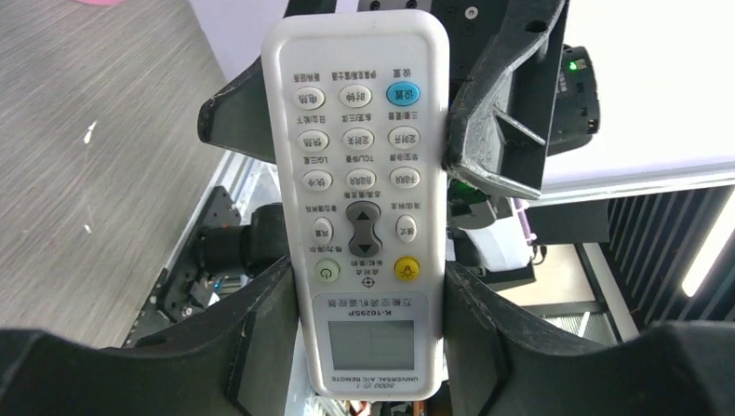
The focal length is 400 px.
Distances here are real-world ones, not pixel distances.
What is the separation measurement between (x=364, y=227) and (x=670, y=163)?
0.866m

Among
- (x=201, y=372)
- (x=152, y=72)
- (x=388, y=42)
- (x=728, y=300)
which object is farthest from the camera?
(x=728, y=300)

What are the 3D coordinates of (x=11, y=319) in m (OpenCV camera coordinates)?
(-0.254, 0.080, 0.288)

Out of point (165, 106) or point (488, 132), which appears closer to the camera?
point (488, 132)

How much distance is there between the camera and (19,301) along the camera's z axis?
0.294 m

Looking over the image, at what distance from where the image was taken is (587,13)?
0.581 meters

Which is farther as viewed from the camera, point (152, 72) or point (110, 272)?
point (152, 72)

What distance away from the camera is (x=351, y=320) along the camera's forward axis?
0.444ft

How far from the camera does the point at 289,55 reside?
108 mm

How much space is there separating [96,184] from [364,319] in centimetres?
35.1

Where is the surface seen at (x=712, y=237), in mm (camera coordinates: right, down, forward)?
(2060, 178, 2332)

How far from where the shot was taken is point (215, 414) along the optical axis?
0.228 ft

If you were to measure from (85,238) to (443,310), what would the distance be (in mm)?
352

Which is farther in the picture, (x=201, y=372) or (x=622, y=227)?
(x=622, y=227)

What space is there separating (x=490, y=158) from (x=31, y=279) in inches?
13.66

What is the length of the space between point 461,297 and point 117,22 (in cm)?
47.9

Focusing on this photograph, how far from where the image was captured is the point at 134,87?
0.437 metres

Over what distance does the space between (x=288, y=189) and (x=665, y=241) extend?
347.6cm

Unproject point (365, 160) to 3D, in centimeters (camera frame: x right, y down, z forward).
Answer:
(-0.1, -1.4, 11.6)

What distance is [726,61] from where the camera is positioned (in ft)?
2.044

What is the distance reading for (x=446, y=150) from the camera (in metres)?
0.112

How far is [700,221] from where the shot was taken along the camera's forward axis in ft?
8.011

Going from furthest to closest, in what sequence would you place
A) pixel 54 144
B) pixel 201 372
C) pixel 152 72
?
pixel 152 72 → pixel 54 144 → pixel 201 372
